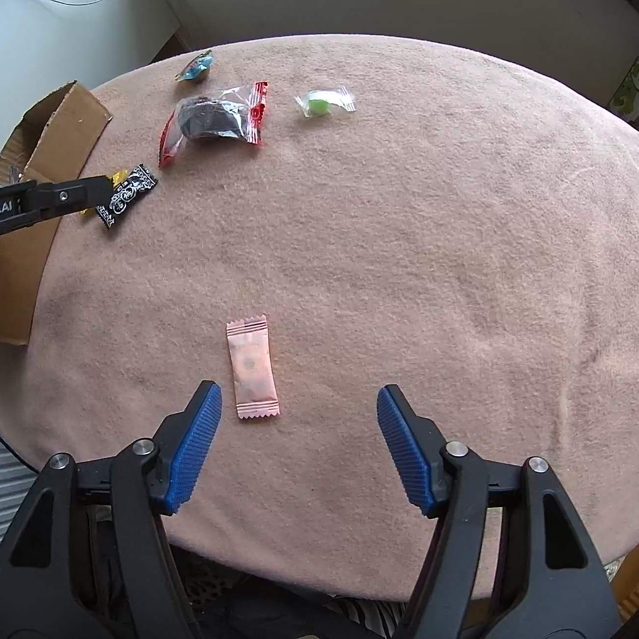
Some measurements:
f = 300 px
The longest measurement of the pink sachet near (254, 393) is around 5.0 cm.
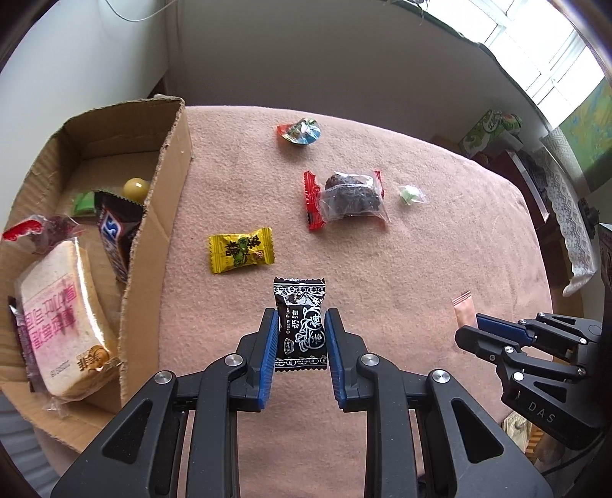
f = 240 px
The longest measurement of the yellow sachet near (232, 251) is around 4.8 cm.
